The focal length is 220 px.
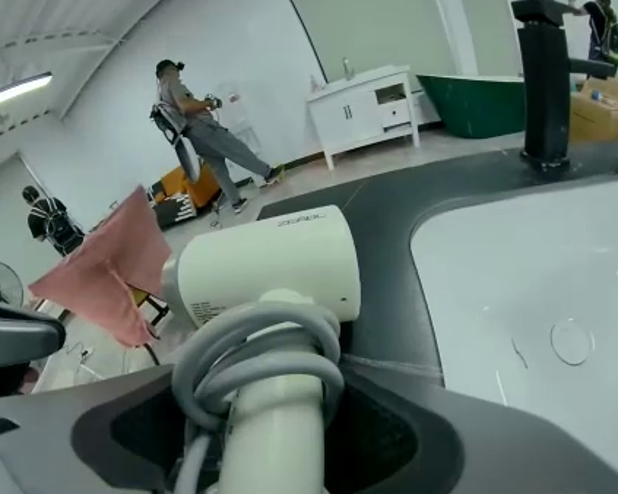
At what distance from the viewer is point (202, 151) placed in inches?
75.99

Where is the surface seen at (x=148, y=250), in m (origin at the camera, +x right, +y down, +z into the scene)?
(-0.710, 0.009, 0.824)

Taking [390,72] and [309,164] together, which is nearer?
[390,72]

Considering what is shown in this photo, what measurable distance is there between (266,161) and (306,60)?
1.33 meters

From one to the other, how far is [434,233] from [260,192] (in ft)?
8.43

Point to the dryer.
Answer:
(268,276)

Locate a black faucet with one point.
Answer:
(544,70)

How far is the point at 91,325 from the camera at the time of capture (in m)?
1.54

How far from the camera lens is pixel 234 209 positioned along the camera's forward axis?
237.5 cm

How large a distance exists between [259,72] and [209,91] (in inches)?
26.59

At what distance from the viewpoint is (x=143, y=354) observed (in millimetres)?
1119

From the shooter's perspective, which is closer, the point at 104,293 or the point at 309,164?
the point at 104,293

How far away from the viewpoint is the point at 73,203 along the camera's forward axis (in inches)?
98.43

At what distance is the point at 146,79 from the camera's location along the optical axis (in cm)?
211.9

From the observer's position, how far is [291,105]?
8.024 feet

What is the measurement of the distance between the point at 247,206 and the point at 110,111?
2895mm

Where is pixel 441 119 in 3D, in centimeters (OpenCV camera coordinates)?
(146.6, -135.5, 212.8)

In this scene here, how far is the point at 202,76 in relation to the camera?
7.181ft

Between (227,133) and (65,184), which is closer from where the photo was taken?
(227,133)
